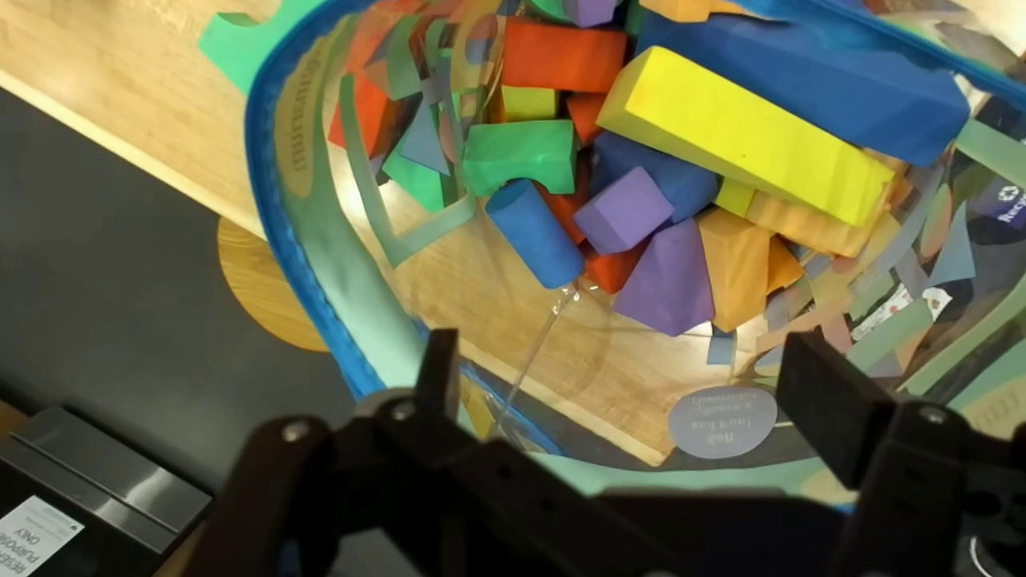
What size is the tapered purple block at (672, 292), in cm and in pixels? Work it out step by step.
True span: about 7.0 cm
Edges: (651, 328), (702, 245)
Span in pixels = sqrt((702 - 651)^2 + (328 - 245)^2) = 97 px
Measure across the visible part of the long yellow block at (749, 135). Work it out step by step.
True span: about 4.3 cm
Edges: (732, 178), (764, 100)
Span in pixels = sqrt((764 - 732)^2 + (178 - 100)^2) = 84 px
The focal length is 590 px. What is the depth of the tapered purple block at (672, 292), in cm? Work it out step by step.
Distance from the camera = focal length * true span / span in pixels = 590 * 7.0 / 97 = 42.6 cm
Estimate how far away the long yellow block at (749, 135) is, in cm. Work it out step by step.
Distance from the camera = focal length * true span / span in pixels = 590 * 4.3 / 84 = 30.2 cm
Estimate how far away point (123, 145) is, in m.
0.601
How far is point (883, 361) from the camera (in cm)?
29.6
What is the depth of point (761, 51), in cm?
31.0
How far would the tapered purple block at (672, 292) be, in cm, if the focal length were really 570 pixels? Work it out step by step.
Distance from the camera = focal length * true span / span in pixels = 570 * 7.0 / 97 = 41.1 cm
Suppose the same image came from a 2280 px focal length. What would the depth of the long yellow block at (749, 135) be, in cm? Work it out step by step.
Distance from the camera = focal length * true span / span in pixels = 2280 * 4.3 / 84 = 116.7 cm
